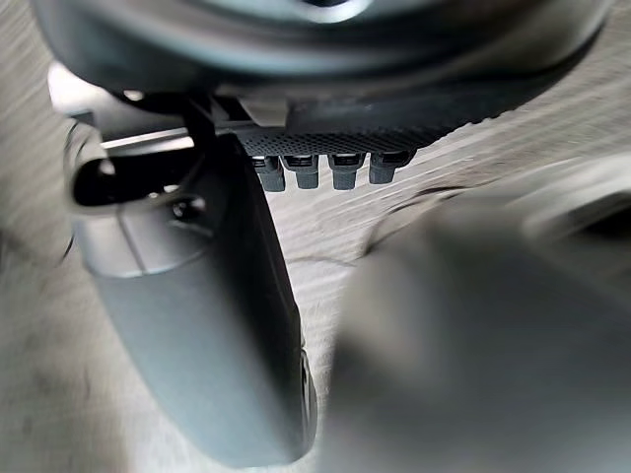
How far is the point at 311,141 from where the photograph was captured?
7.8 centimetres

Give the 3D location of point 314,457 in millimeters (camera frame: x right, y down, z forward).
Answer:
(-3, 94, 131)

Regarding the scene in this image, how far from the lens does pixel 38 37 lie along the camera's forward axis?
889mm

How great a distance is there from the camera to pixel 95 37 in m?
0.041

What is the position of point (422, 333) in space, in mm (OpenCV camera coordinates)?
(38, 34, 113)

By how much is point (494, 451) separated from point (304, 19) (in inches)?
4.24

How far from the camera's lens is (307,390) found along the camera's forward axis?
0.098 m

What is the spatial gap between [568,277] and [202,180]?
0.152m

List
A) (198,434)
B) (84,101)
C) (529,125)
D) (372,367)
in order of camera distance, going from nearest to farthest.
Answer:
(84,101), (198,434), (372,367), (529,125)

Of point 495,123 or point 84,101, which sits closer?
point 84,101

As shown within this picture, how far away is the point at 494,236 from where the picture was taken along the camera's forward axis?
0.470ft

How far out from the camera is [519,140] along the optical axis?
575mm

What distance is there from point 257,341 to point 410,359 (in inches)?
4.21

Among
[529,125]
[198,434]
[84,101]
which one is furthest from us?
[529,125]

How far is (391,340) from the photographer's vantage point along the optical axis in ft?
0.464

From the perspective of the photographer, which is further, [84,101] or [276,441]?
[276,441]

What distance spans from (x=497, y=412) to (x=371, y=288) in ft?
0.244

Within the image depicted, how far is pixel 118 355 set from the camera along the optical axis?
3.100ft

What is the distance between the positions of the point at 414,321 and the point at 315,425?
0.168 feet

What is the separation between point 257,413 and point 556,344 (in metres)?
0.130

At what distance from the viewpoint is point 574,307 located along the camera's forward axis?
0.136 m

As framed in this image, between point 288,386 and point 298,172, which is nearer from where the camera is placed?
point 288,386

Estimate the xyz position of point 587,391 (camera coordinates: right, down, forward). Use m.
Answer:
(0.072, 0.040, 0.080)
